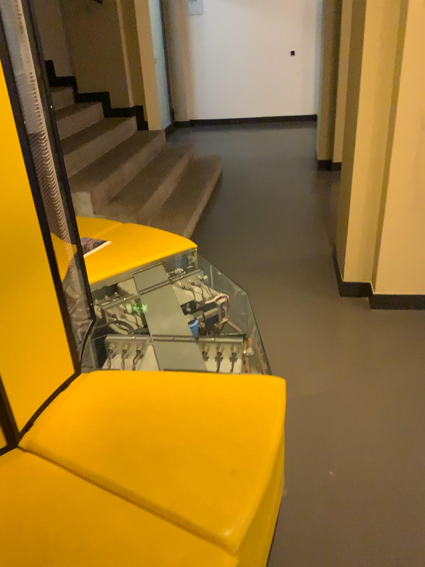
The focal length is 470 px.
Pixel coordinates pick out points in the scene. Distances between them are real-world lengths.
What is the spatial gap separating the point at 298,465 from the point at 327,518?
0.69ft

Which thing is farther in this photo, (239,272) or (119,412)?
(239,272)

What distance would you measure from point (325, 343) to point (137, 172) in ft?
8.09

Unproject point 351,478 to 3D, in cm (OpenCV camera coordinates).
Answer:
(47, 67, 158)

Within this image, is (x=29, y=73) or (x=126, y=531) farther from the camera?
(x=29, y=73)

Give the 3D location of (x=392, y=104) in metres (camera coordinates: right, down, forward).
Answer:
(0.79, -0.75, 2.05)

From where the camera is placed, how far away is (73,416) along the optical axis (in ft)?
3.90

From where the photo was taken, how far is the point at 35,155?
3.79 feet

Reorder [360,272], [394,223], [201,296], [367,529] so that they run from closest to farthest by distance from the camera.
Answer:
1. [367,529]
2. [201,296]
3. [394,223]
4. [360,272]

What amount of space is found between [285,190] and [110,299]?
9.31 feet

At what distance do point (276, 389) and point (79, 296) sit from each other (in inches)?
26.9

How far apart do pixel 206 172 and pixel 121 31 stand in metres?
1.57

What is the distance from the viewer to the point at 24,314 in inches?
45.0

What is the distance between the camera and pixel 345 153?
2.37m

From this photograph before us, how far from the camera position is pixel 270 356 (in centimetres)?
219

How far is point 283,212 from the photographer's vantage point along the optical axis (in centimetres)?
385

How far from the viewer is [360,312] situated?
2482 mm

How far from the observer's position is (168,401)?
4.00 feet

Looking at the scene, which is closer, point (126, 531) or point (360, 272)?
point (126, 531)

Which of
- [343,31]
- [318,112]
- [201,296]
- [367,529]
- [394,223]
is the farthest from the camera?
[318,112]

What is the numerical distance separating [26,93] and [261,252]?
2.24 m

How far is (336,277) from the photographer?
2689mm

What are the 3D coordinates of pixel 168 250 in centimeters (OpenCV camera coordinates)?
(-20, -12, 213)
